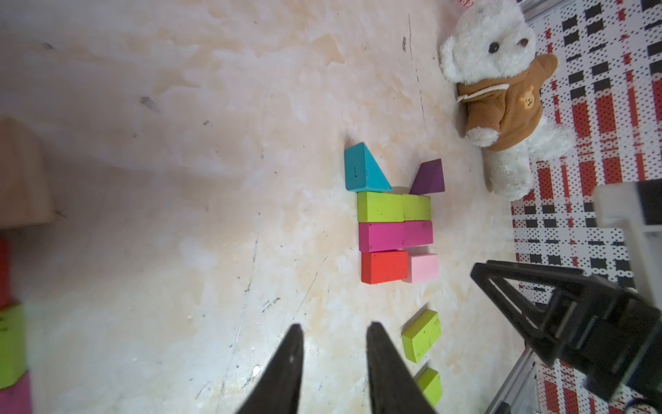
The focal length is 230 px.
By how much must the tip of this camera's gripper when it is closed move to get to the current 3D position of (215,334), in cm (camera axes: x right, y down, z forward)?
(-8.1, 3.2, 6.3)

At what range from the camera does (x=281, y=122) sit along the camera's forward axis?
200 millimetres

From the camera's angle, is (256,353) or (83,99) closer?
(83,99)

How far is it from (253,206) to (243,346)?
0.096 m

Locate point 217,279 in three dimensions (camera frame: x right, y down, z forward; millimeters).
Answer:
(-81, 49, 162)

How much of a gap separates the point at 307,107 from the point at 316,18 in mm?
90

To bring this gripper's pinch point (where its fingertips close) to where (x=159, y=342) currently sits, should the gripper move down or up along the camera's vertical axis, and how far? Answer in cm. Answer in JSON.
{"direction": "down", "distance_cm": 2.8}

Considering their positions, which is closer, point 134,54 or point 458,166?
point 134,54

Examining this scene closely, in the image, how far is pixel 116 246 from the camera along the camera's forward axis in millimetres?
132

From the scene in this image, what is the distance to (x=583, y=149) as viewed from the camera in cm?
48.5

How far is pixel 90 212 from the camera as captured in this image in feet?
0.413

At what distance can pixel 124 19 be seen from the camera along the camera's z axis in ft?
0.461

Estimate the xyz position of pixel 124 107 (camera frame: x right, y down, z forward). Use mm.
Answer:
(-124, -54, 138)

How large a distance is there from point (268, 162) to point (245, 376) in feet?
0.495

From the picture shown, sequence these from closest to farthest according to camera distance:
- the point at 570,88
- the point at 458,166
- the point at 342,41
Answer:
the point at 342,41 → the point at 458,166 → the point at 570,88

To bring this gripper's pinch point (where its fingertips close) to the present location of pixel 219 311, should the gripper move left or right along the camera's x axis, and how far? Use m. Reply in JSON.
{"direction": "left", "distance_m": 0.080}

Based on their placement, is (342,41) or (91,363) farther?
(342,41)

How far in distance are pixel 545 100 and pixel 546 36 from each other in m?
0.133

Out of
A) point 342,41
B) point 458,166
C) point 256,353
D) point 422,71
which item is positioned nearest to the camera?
point 256,353

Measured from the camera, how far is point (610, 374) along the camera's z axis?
0.151 metres

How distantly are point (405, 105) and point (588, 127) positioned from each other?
1.505 feet

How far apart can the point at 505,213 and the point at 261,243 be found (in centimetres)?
55.9

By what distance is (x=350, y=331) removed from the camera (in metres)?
0.230

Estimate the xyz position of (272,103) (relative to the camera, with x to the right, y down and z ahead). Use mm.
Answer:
(-52, -80, 196)

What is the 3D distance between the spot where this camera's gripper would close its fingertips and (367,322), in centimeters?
16.7

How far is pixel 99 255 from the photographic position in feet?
0.417

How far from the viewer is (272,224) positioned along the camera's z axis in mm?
189
